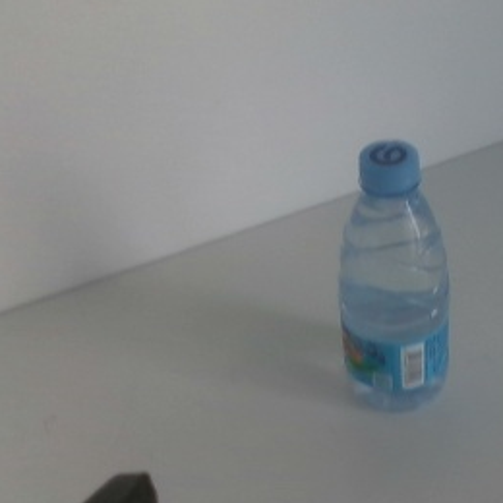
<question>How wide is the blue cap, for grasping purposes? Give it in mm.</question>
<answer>The real width of the blue cap is roughly 30 millimeters.</answer>
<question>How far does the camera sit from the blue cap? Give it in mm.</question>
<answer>The blue cap lies at roughly 460 millimeters from the camera.</answer>
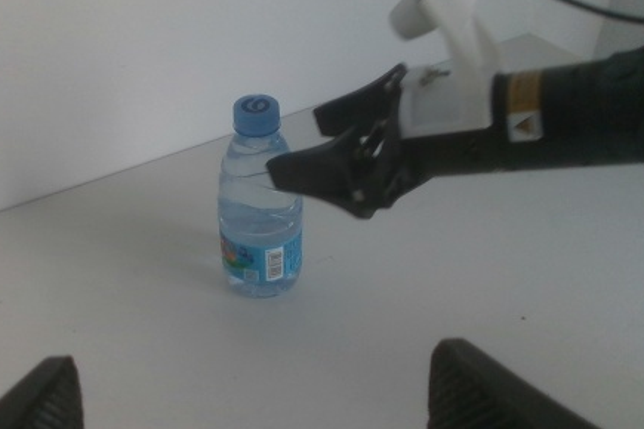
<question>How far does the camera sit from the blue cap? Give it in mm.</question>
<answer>The blue cap lies at roughly 455 millimeters from the camera.</answer>
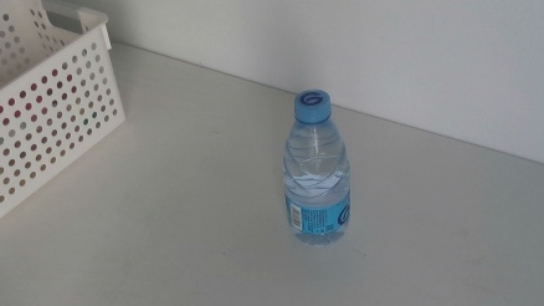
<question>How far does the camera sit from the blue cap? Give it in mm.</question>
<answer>The blue cap lies at roughly 486 millimeters from the camera.</answer>
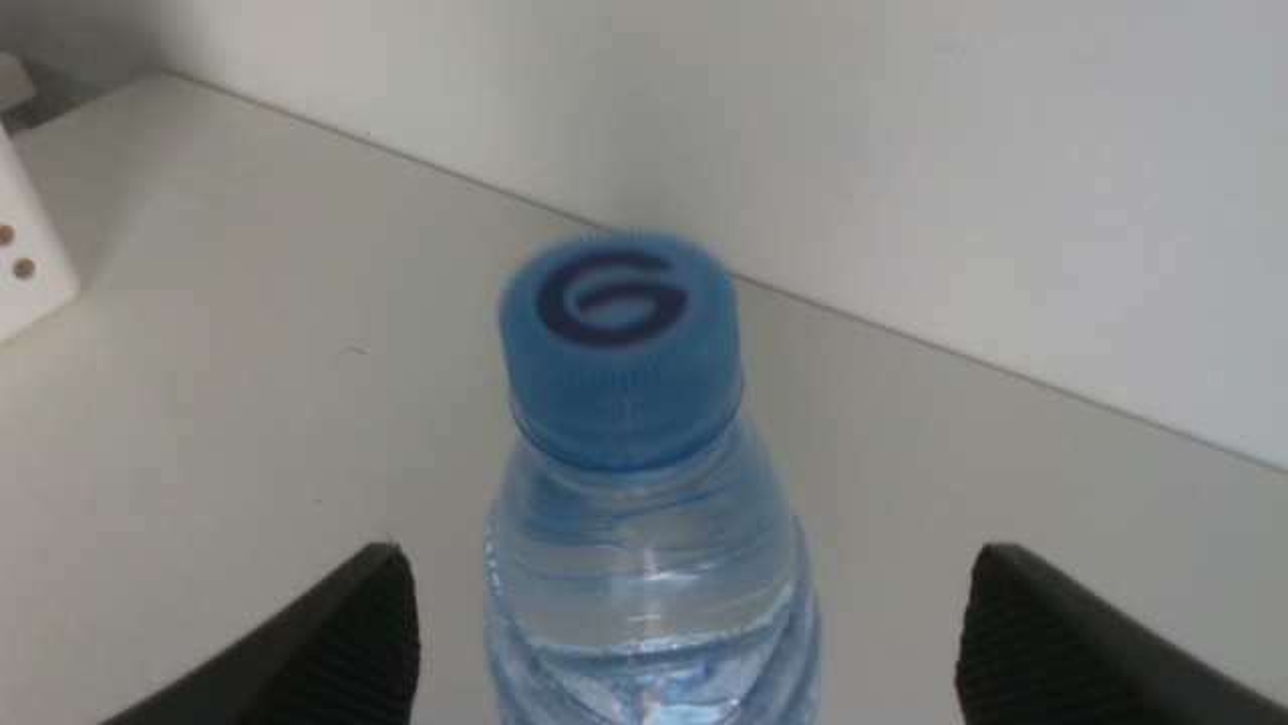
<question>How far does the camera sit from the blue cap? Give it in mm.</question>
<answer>The blue cap lies at roughly 366 millimeters from the camera.</answer>
